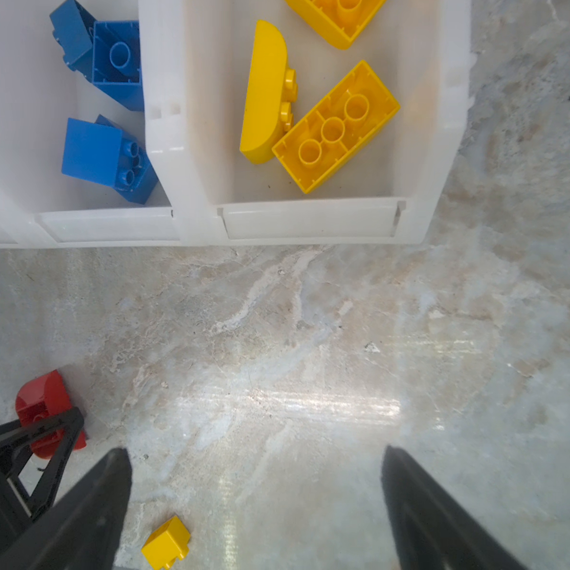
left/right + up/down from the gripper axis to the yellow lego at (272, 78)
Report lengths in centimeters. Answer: It's 0.3 centimeters right and 10.2 centimeters up in the gripper's frame.
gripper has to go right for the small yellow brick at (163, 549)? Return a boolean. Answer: False
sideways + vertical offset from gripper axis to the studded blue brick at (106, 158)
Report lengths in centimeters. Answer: You'd move 9.7 centimeters left and 6.4 centimeters up.
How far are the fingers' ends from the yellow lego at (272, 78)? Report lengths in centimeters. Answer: The yellow lego at (272, 78) is 17.2 centimeters away.
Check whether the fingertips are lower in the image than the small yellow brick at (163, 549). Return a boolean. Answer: False.
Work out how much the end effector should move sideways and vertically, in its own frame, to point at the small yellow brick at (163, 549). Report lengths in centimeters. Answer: It's 7.6 centimeters left and 18.9 centimeters down.
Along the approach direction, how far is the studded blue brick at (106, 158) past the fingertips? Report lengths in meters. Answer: Around 0.143 meters to go.
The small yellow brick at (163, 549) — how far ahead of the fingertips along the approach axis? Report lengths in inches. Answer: Looks like 2.8 inches.
